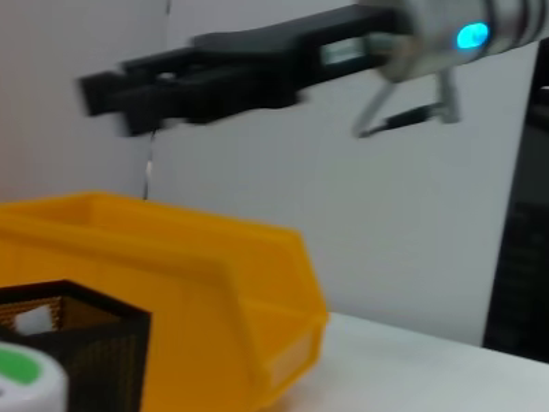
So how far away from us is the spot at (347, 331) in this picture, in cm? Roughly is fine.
81 cm.
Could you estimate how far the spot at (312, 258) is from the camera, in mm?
909 mm.
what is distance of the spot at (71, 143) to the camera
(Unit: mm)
763 mm.
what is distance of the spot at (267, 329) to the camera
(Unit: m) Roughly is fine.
0.64 m.
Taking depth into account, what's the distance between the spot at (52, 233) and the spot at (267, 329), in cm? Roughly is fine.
18 cm.
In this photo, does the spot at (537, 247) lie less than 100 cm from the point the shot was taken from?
No.
